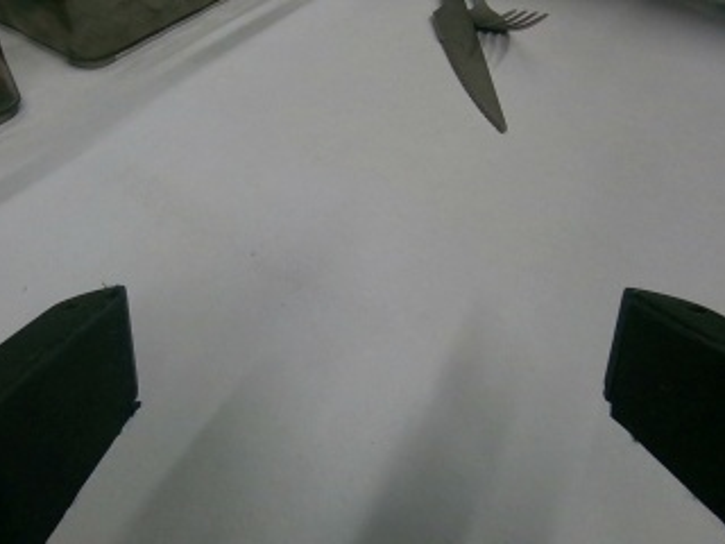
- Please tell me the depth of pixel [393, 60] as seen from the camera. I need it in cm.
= 23.3
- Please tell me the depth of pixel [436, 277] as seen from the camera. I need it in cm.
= 15.7
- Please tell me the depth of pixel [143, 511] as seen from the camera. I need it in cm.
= 10.2
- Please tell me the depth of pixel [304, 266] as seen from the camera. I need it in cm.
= 15.0
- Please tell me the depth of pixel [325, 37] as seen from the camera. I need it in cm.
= 23.4
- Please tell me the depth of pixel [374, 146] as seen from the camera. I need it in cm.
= 19.1
